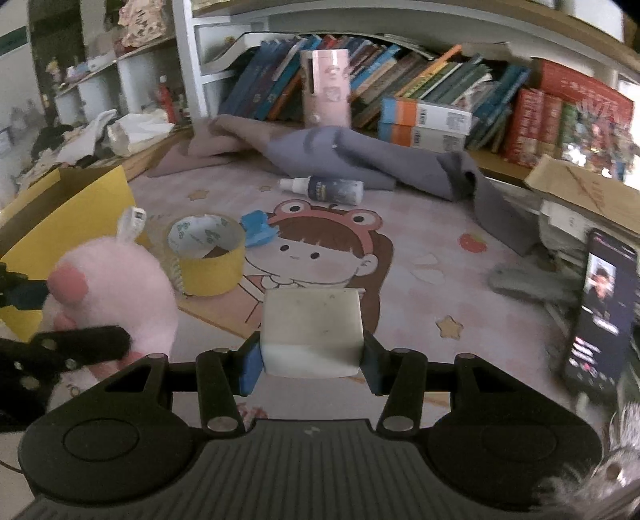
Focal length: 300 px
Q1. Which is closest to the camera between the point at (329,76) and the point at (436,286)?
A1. That would be the point at (436,286).

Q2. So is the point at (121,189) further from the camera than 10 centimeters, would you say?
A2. yes

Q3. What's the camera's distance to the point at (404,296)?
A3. About 26.9 centimeters.

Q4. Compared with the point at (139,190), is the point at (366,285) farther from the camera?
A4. no

